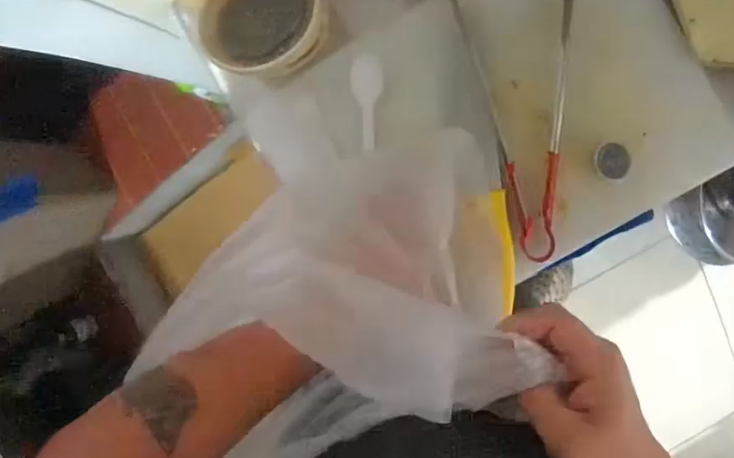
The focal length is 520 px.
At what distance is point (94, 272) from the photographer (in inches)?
46.19

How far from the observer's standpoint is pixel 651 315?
47.67 inches

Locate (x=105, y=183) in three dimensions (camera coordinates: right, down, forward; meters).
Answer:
(-0.619, -0.137, 1.121)

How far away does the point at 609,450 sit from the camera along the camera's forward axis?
250mm

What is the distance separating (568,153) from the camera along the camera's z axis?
47.6cm

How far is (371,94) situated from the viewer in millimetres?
505

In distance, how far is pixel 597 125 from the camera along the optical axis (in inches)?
18.45

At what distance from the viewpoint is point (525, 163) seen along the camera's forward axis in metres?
0.49

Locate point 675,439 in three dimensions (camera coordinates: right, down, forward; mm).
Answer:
(864, 556, 1167)

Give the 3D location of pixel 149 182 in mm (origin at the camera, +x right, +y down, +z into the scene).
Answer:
(-522, -133, 1174)

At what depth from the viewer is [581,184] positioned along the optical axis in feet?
1.56

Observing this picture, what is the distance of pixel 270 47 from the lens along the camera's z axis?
0.46 metres

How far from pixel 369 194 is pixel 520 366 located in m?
0.18
